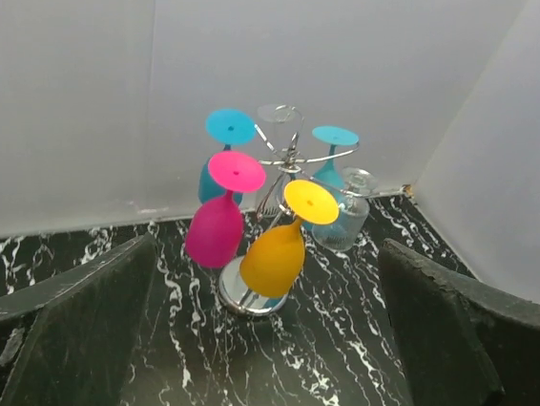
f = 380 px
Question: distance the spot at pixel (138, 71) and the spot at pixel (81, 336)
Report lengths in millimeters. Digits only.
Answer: 633

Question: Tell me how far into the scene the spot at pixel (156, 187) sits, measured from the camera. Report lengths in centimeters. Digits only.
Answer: 82.4

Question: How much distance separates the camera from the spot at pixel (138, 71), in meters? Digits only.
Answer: 0.642

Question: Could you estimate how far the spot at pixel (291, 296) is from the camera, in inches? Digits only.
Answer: 30.0

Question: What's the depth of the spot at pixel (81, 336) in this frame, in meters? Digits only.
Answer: 0.095

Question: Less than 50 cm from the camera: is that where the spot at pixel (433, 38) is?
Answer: Nope.

